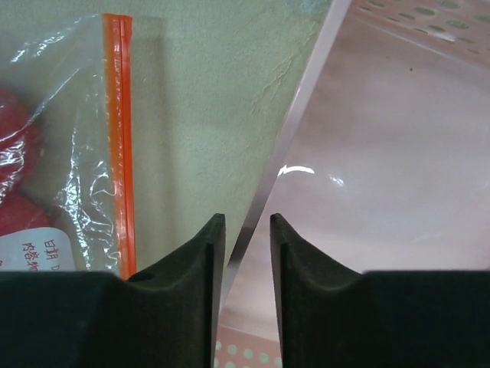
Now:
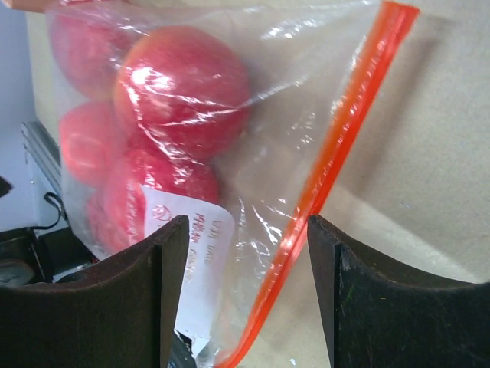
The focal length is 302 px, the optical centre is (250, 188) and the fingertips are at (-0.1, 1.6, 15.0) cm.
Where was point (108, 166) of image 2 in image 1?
out of view
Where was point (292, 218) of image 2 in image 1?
[113, 205]
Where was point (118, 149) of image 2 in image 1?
out of view
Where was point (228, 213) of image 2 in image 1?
[56, 229]
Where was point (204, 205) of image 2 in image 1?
[28, 233]
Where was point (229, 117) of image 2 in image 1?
[17, 140]
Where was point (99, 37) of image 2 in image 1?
out of view
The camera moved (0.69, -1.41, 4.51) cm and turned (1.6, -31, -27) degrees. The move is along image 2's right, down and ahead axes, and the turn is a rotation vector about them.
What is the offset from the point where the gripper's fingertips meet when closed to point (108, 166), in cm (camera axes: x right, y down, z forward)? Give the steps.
Match in image 1: out of view, so can't triangulate
Depth ≈ 21.0 cm
Right of the camera = (x − centre x) × depth ÷ focal length = (108 − 250) × 21.0 ÷ 302 = -9.9 cm
Down from the camera = (y − centre y) × depth ÷ focal length = (166 − 188) × 21.0 ÷ 302 = -1.5 cm
From the fingertips = (right, down, depth) − fingertips = (-9.9, -1.5, 21.0) − (-0.1, 1.6, 15.0) = (-9.8, -3.1, 6.0) cm
Between the fingers? no
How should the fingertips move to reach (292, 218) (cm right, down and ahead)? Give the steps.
Match in image 1: (113, 205)
Lens distortion: small
Without the rotation = (113, 205) rotated by (-1.6, 31, 27) degrees = (284, 189)
Parallax in y = 189 − 218 = -29 px
Pixels from centre = 189 − 188 = 1 px
Depth = (focal length × move down − pixels from centre × move ahead) ÷ parallax = (302 × (-1.41) − 1 × 4.51) ÷ (-29) = (-425.82 − 4.51) ÷ (-29) = -430.33 ÷ (-29) = 14.8 cm
Right of the camera = (x − centre x) × depth ÷ focal length = (292 − 250) × 14.8 ÷ 302 = 2.1 cm
Down from the camera = (y − centre y) × depth ÷ focal length = (218 − 188) × 14.8 ÷ 302 = 1.5 cm
From the fingertips = (right, down, depth) − fingertips = (2.1, 1.5, 14.8) − (-0.1, 1.6, 15.0) = (2.2, -0.1, -0.2) cm
Between the fingers? maybe
